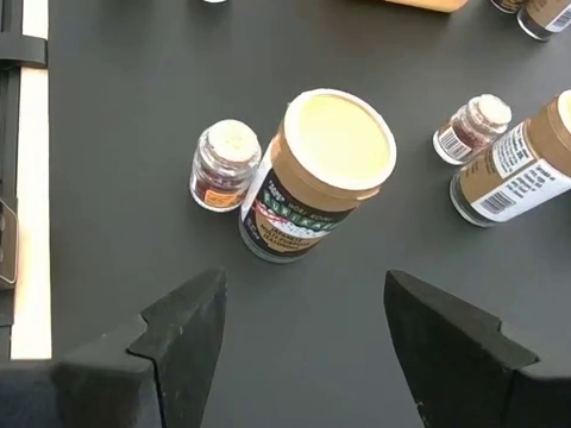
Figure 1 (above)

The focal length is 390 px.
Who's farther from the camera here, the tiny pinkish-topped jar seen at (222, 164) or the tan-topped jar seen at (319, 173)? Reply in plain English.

That would be the tiny pinkish-topped jar.

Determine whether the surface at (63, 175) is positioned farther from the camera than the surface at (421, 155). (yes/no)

No.

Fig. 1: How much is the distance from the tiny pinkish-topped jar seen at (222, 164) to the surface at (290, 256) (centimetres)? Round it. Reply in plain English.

My estimate is 8 centimetres.

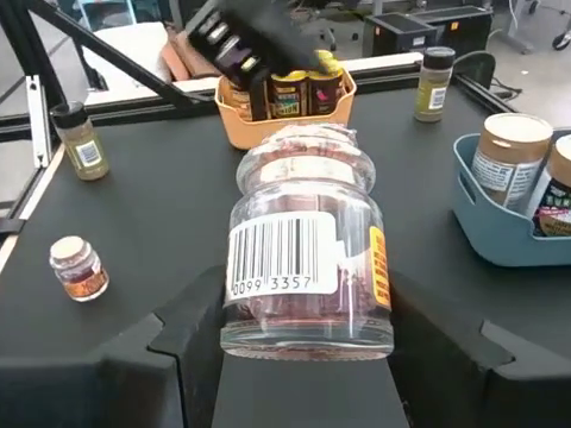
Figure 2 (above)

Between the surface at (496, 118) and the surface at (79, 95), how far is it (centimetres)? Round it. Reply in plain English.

About 291 centimetres, straight-line.

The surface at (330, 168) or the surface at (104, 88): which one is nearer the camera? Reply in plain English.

Closer: the surface at (330, 168)

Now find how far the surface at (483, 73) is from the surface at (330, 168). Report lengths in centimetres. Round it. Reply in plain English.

The distance is about 80 centimetres.

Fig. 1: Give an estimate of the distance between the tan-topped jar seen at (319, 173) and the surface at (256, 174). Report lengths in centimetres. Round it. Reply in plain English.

It comes to 6 centimetres.

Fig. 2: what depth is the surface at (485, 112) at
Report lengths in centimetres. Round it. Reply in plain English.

I'd estimate 64 centimetres.

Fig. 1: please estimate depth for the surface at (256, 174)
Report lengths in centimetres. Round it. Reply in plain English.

About 23 centimetres from the camera.

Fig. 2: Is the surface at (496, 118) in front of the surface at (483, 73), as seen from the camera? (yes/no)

Yes.

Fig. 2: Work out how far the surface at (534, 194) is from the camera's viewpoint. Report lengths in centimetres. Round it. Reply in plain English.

It's 37 centimetres away.

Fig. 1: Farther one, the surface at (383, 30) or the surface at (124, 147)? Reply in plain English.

Probably the surface at (383, 30).

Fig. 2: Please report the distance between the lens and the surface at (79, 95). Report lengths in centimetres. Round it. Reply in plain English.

Estimated at 265 centimetres.

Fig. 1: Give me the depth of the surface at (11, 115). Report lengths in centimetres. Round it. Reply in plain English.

Roughly 25 centimetres.

